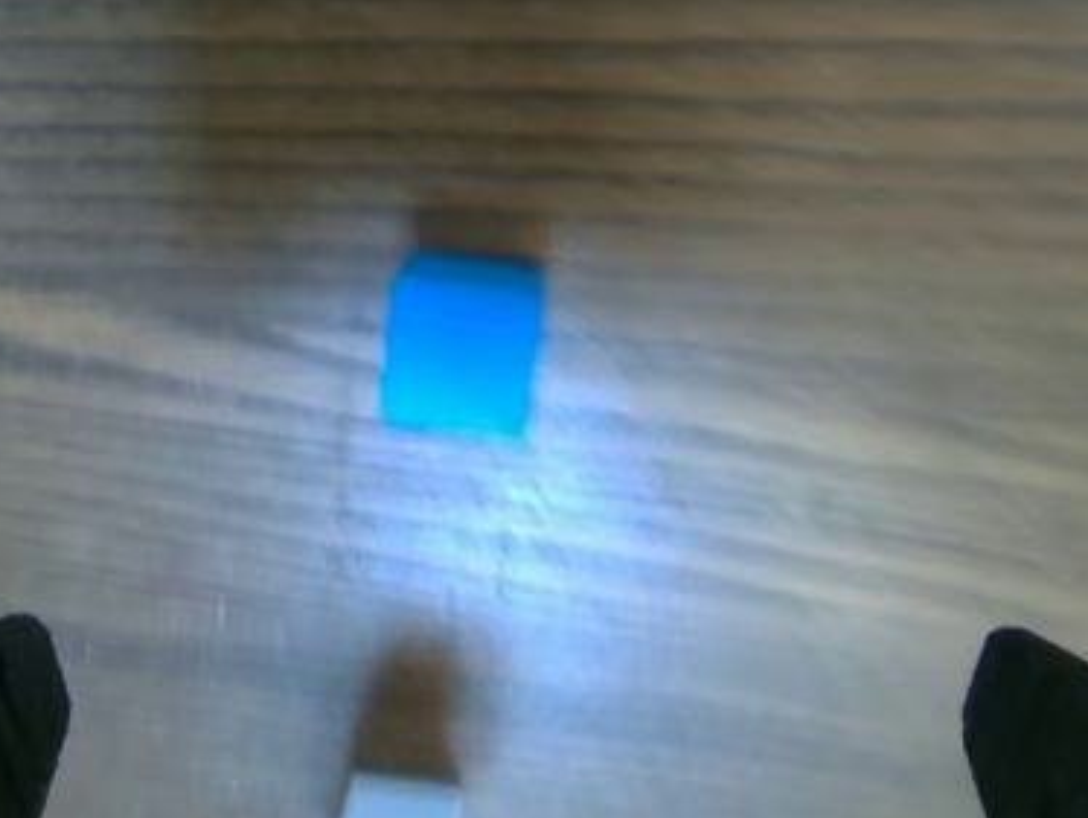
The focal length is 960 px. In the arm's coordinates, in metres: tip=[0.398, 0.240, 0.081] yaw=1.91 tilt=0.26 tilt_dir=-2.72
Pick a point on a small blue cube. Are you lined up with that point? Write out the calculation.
Small blue cube: pixel (464, 347)
Going straight down, the gripper lands at: (526, 426)
Gap right in the image ~ -0.010 m
Gap up in the image ~ 0.022 m
Image right, in the arm's axes = (cos(yaw), sin(yaw)) = (cos(1.91), sin(1.91)) = (-0.333, 0.943)
Image up, in the arm's axes = (-sin(yaw), cos(yaw)) = (-0.943, -0.333)
Move = gap right * image right + gap up * image up = -0.010 * (-0.333, 0.943) + 0.022 * (-0.943, -0.333) = (-0.017, -0.017) m
Goal = tip + move = (0.398, 0.240) + (-0.017, -0.017) = (0.381, 0.223) m
Distance to move = sqrt((-0.017)**2 + (-0.017)**2) = 0.024 m
Lined up (within 0.02 m)? 0.024 >= 0.02, so no
